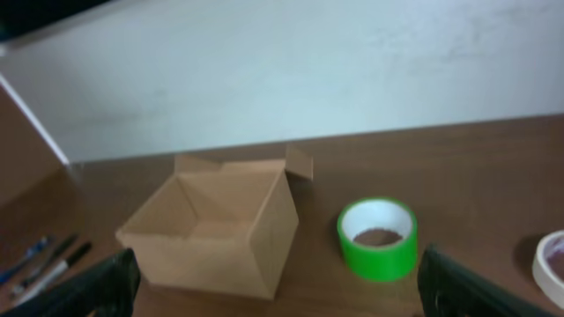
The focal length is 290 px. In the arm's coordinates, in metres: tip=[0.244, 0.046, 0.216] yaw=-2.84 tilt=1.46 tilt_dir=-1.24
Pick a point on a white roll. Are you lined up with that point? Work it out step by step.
White roll: pixel (548, 271)
Where the gripper would land if lowered straight down: below the picture
Error right in the picture ≈ 0.201 m
Error up in the picture ≈ 0.109 m
Picture right, in the arm's axes = (cos(yaw), sin(yaw)) = (cos(-2.84), sin(-2.84)) = (-0.955, -0.297)
Picture up, in the arm's axes = (-sin(yaw), cos(yaw)) = (0.297, -0.955)
Move = error right × picture right + error up × picture up = 0.201 × (-0.955, -0.297) + 0.109 × (0.297, -0.955) = (-0.160, -0.164) m
Goal = tip + move = (0.244, 0.046) + (-0.160, -0.164) = (0.084, -0.118) m
Distance to move = √((-0.160)² + (-0.164)²) = 0.229 m
Lined up (within 0.02 m)? 0.229 ≥ 0.02, so no
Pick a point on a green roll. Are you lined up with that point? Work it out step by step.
Green roll: pixel (378, 238)
Where the gripper would land if lowered straight down: below the picture
Error right in the picture ≈ 0.070 m
Error up in the picture ≈ 0.199 m
Picture right, in the arm's axes = (cos(yaw), sin(yaw)) = (cos(-2.84), sin(-2.84)) = (-0.955, -0.297)
Picture up, in the arm's axes = (-sin(yaw), cos(yaw)) = (0.297, -0.955)
Move = error right × picture right + error up × picture up = 0.070 × (-0.955, -0.297) + 0.199 × (0.297, -0.955) = (-0.008, -0.211) m
Goal = tip + move = (0.244, 0.046) + (-0.008, -0.211) = (0.236, -0.165) m
Distance to move = √((-0.008)² + (-0.211)²) = 0.211 m
Lined up (within 0.02 m)? 0.211 ≥ 0.02, so no
